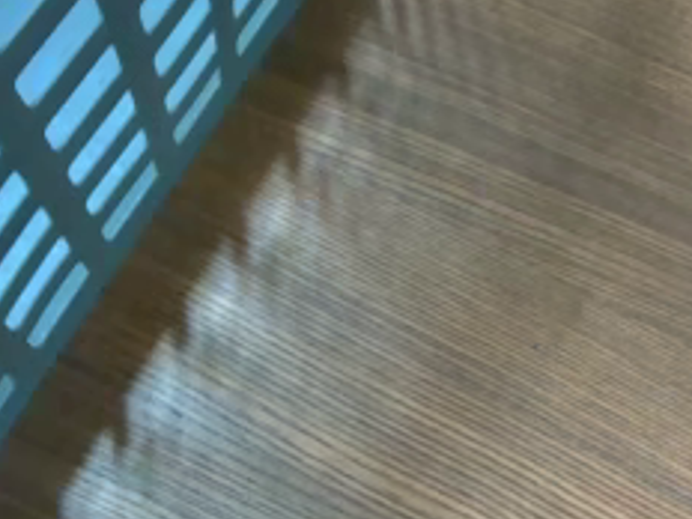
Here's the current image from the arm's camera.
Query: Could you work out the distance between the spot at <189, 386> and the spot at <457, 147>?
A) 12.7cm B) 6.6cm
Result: A
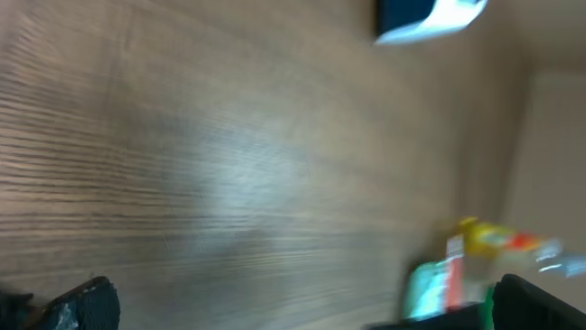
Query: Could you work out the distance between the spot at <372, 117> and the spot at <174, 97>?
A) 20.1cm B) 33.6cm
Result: A
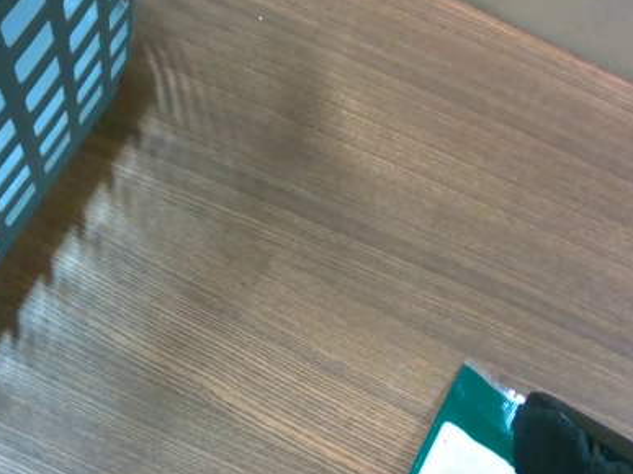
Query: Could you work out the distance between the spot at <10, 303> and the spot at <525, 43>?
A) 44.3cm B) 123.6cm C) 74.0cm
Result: A
